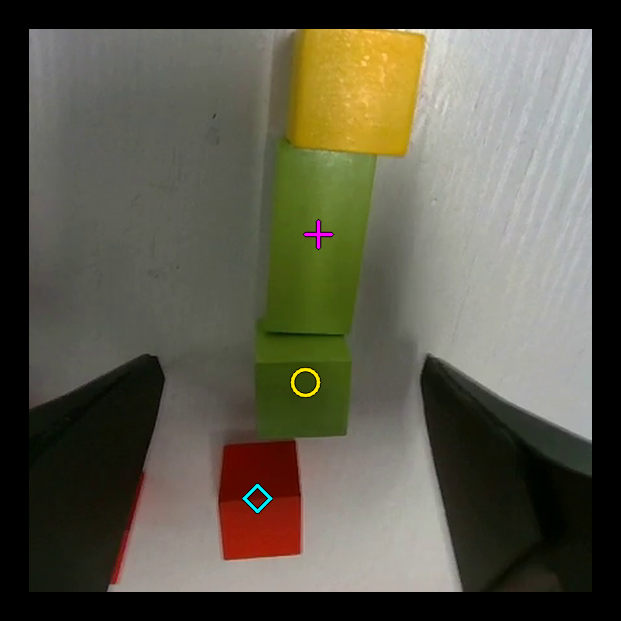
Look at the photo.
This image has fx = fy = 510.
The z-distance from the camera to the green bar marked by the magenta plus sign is thirteen centimetres.
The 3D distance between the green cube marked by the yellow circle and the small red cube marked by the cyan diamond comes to four centimetres.
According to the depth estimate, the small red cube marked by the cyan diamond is fifteen centimetres from the camera.
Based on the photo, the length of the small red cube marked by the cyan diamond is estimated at three centimetres.
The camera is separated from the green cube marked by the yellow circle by thirteen centimetres.
